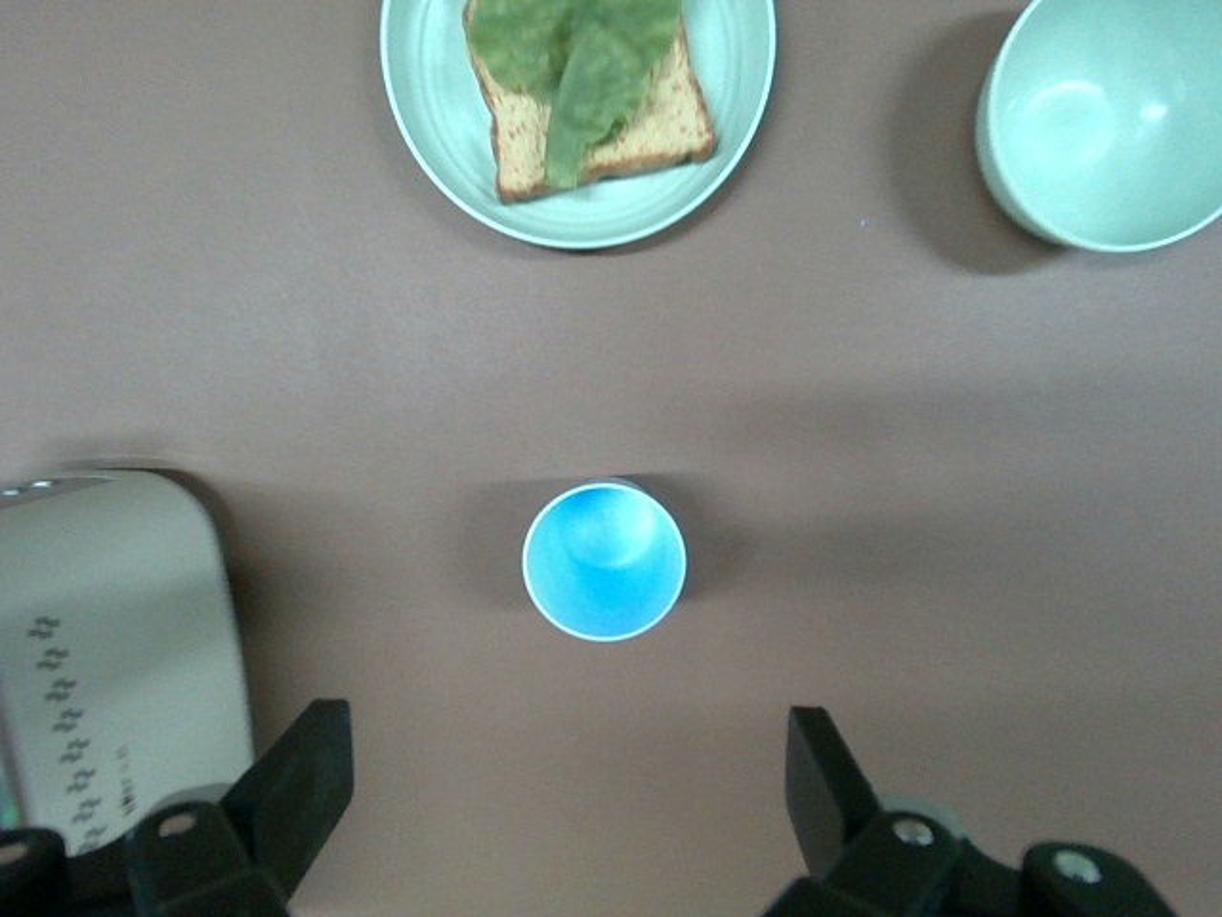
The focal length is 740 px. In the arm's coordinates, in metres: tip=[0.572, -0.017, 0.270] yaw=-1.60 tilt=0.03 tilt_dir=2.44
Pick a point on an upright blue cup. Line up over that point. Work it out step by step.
Upright blue cup: at (606, 558)
Spot straight below the gripper: (607, 525)
Error right in the picture ≈ -0.001 m
Error up in the picture ≈ -0.021 m
Picture right, in the arm's axes = (cos(yaw), sin(yaw)) = (cos(-1.60), sin(-1.60)) = (-0.029, -1.000)
Picture up, in the arm's axes = (-sin(yaw), cos(yaw)) = (1.000, -0.029)
Move = error right × picture right + error up × picture up = -0.001 × (-0.029, -1.000) + (-0.021) × (1.000, -0.029) = (-0.021, 0.002) m
Target = tip + move = (0.572, -0.017) + (-0.021, 0.002) = (0.551, -0.015) m
Distance to move = √((-0.021)² + 0.002²) = 0.021 m
Lined up to begin with (within 0.02 m)? 0.021 ≥ 0.02, so no
